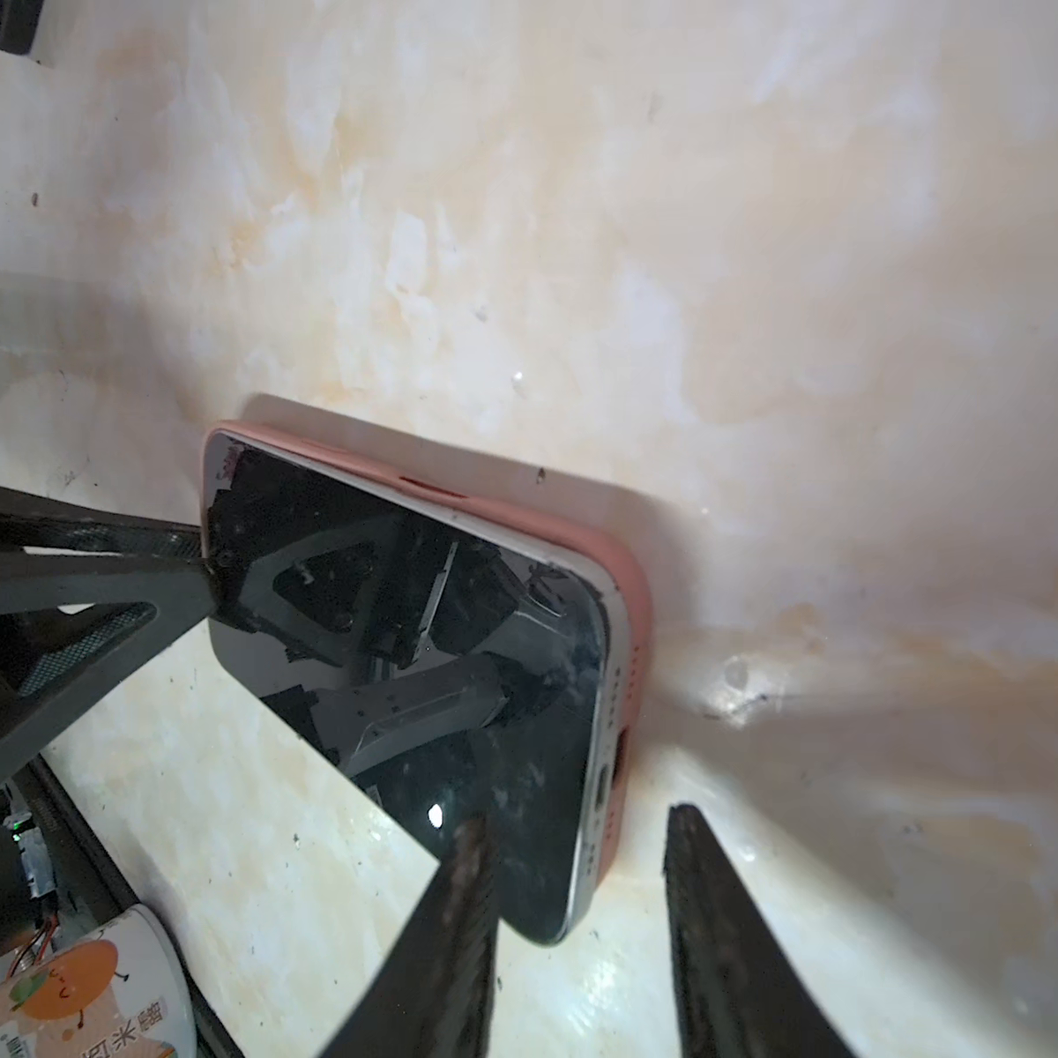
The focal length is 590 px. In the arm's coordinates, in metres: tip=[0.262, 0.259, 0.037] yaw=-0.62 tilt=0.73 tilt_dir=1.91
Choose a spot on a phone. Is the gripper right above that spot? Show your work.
Phone: pixel (435, 622)
Spot straight below the gripper: (616, 799)
Gap right in the image: about -0.040 m
Gap up in the image: about 0.025 m
Image right, in the arm's axes = (cos(yaw), sin(yaw)) = (cos(-0.62), sin(-0.62)) = (0.814, -0.581)
Image up, in the arm's axes = (-sin(yaw), cos(yaw)) = (0.581, 0.814)
Move = gap right * image right + gap up * image up = -0.040 * (0.814, -0.581) + 0.025 * (0.581, 0.814) = (-0.018, 0.044) m
Goal = tip + move = (0.262, 0.259) + (-0.018, 0.044) = (0.244, 0.303) m
Length of the move = sqrt((-0.018)^2 + 0.044^2) = 0.048 m
Lined up (within 0.02 m)? 0.048 >= 0.02, so no
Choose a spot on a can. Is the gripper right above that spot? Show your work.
Can: pixel (100, 1001)
Spot straight below the gripper: (616, 799)
Gap right in the image: about -0.237 m
Gap up in the image: about -0.151 m
Image right, in the arm's axes = (cos(yaw), sin(yaw)) = (cos(-0.62), sin(-0.62)) = (0.814, -0.581)
Image up, in the arm's axes = (-sin(yaw), cos(yaw)) = (0.581, 0.814)
Move = gap right * image right + gap up * image up = -0.237 * (0.814, -0.581) + (-0.151) * (0.581, 0.814) = (-0.281, 0.015) m
Goal = tip + move = (0.262, 0.259) + (-0.281, 0.015) = (-0.019, 0.274) m
Length of the move = sqrt((-0.281)^2 + 0.015^2) = 0.281 m
Lined up (within 0.02 m)? 0.281 >= 0.02, so no
